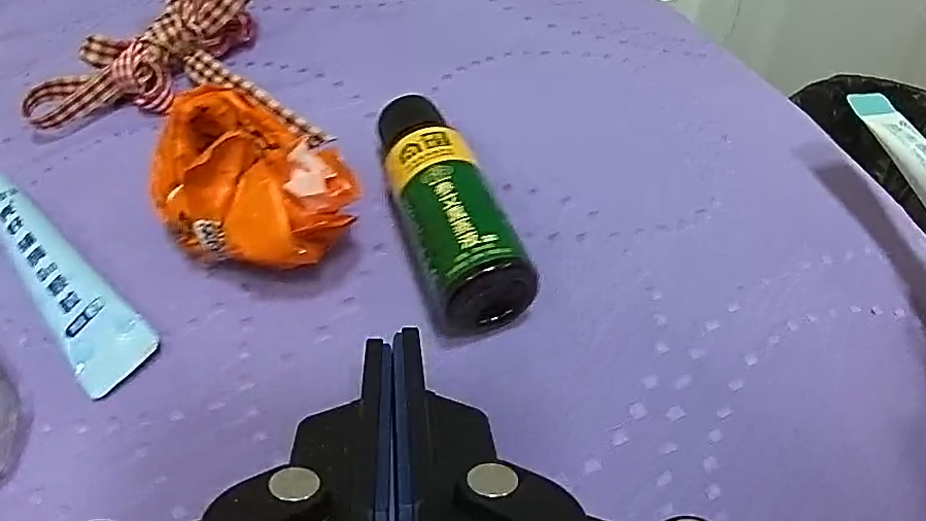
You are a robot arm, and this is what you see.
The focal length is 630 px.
Q: Is this statement true or false: the pale blue tube is not to the right of the crumpled orange wrapper?
A: True.
Q: In the image, which direction should the green bottle at pixel <459, 220> be nudged to increase its distance from the pale blue tube, left or right?
A: Right.
Q: Which way could the green bottle at pixel <459, 220> slide in the image and risk hitting the crumpled orange wrapper, left or right?
A: Left.
Q: Reading the photo row by row from the bottom, which of the crumpled orange wrapper or the pale blue tube would you reach first?
A: The pale blue tube.
